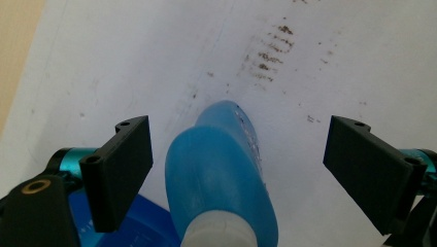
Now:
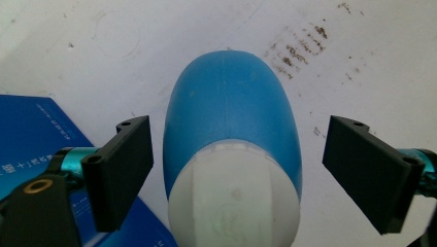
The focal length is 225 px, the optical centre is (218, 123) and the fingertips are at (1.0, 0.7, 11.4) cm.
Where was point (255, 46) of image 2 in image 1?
[230, 64]
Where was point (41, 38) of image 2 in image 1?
[58, 117]
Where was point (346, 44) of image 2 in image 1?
[312, 33]
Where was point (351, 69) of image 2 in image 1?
[325, 53]
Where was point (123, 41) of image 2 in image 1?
[120, 98]
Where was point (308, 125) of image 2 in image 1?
[301, 115]
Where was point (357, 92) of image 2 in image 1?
[336, 72]
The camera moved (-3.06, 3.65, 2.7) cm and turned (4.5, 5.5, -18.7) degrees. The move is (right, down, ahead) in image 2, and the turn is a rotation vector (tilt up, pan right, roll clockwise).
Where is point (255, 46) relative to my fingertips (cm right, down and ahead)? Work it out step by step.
Same point in image 1: (230, 64)
Lens distortion: small
Corrected for the turn = (230, 64) rotated by (-4.5, -5.5, 18.7) degrees = (224, 86)
Parallax in y = 86 - 46 = 40 px
Pixels from centre = 86 - 123 = -37 px
Depth = (focal length * move down - pixels from centre * move ahead) / parallax = (225 * 3.65 - (-37) * 2.7) / 40 = (821.25 - (-99.9)) / 40 = 921.15 / 40 = 23.0 cm
Right of the camera = (x - centre x) * depth / focal length = (255 - 218) * 23.0 / 225 = 3.8 cm
Down from the camera = (y - centre y) * depth / focal length = (46 - 123) * 23.0 / 225 = -7.9 cm
Offset = (right, down, depth) - fingertips = (3.8, -7.9, 23.0) - (1.0, 0.7, 11.4) = (2.8, -8.6, 11.6) cm
If I closed now, would that point be between the fingertips? no
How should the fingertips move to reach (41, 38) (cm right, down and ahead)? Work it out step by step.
Same point in image 1: (58, 117)
Lens distortion: small
Corrected for the turn = (58, 117) rotated by (-4.5, -5.5, 18.7) degrees = (33, 76)
Parallax in y = 76 - 38 = 38 px
Pixels from centre = 76 - 123 = -47 px
Depth = (focal length * move down - pixels from centre * move ahead) / parallax = (225 * 3.65 - (-47) * 2.7) / 38 = (821.25 - (-126.9)) / 38 = 948.15 / 38 = 25.0 cm
Right of the camera: about -20.0 cm
Down from the camera: about -9.6 cm
Offset = (right, down, depth) - fingertips = (-20.0, -9.6, 25.0) - (1.0, 0.7, 11.4) = (-21.0, -10.3, 13.6) cm
If I closed now, would that point be between the fingertips? no
